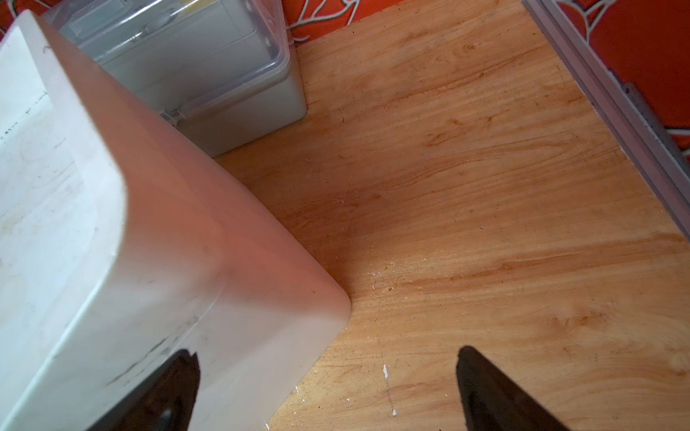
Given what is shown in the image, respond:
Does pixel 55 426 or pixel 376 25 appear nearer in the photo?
pixel 55 426

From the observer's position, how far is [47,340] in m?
0.08

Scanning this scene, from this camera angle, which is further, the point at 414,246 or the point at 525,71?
the point at 525,71

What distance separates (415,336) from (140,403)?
0.903 feet

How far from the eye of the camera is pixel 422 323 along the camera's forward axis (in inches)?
11.87

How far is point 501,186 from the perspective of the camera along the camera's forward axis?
32.9 centimetres

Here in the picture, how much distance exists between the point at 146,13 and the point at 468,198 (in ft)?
1.37

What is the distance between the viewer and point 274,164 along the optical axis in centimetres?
43.3

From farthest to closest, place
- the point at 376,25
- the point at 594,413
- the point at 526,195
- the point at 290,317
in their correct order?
the point at 376,25 > the point at 526,195 > the point at 594,413 > the point at 290,317

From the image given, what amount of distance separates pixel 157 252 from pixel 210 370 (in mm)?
92

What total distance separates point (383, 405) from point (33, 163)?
1.169 feet

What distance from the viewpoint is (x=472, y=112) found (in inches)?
14.58

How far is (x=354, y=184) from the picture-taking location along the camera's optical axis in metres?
0.38

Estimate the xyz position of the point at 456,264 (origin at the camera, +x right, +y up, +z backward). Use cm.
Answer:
(12.2, -5.1, -31.2)

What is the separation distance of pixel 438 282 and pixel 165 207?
0.936 feet

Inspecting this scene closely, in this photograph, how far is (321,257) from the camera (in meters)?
0.36

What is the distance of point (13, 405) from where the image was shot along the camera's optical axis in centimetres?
7.8

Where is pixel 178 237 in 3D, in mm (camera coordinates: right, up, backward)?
(-61, -7, -93)

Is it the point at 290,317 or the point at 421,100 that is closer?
the point at 290,317

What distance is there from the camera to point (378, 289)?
0.33m

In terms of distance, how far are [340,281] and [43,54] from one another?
30.6 centimetres

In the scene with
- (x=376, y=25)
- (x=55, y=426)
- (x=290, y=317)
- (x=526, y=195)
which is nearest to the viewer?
(x=55, y=426)

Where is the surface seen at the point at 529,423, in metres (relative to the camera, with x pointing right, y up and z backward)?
(0.043, -0.045, -0.067)
